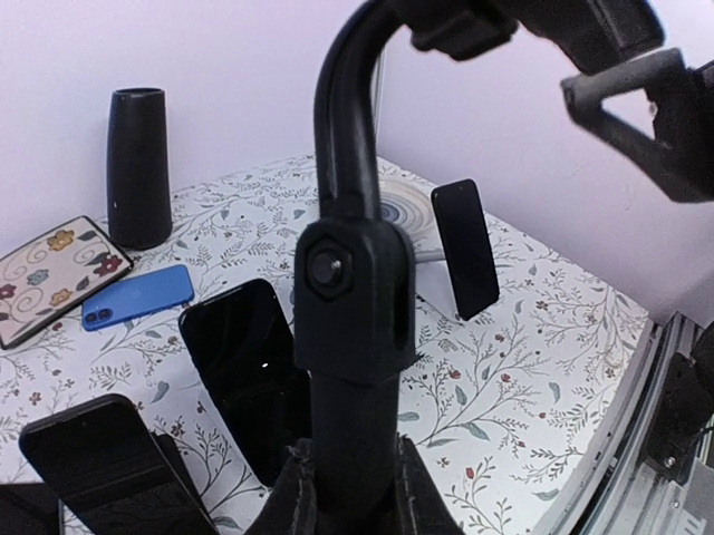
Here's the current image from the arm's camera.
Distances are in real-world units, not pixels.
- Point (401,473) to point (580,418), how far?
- 353 millimeters
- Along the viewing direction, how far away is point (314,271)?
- 66 millimeters
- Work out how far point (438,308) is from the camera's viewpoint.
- 439 millimeters
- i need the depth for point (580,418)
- 322 millimeters
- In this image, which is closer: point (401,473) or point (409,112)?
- point (401,473)
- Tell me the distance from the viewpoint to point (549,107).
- 525 millimeters
